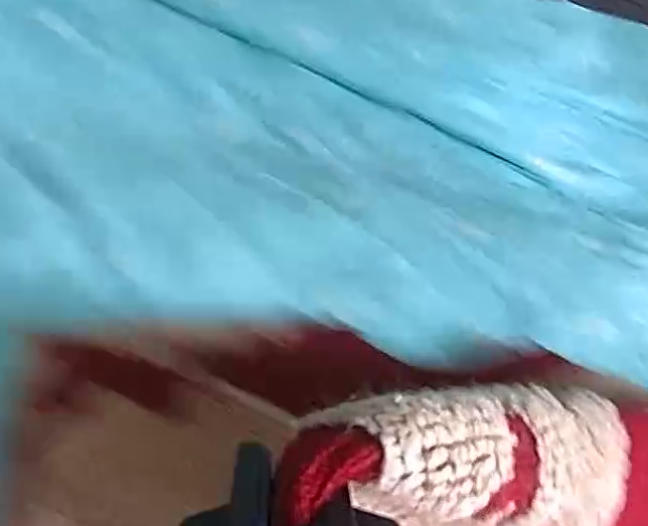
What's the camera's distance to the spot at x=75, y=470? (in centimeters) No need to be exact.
Approx. 25 cm.
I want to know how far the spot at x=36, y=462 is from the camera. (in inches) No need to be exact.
Approx. 10 in.
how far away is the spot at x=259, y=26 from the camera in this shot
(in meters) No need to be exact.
Approx. 0.62 m.
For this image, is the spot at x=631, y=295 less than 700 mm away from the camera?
Yep.
